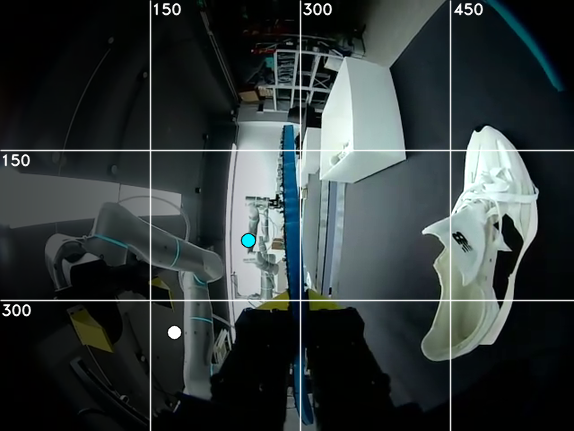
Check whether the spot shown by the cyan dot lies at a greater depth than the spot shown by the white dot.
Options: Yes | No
No

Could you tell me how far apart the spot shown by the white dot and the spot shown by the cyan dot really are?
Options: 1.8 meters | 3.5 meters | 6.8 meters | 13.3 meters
3.5 meters

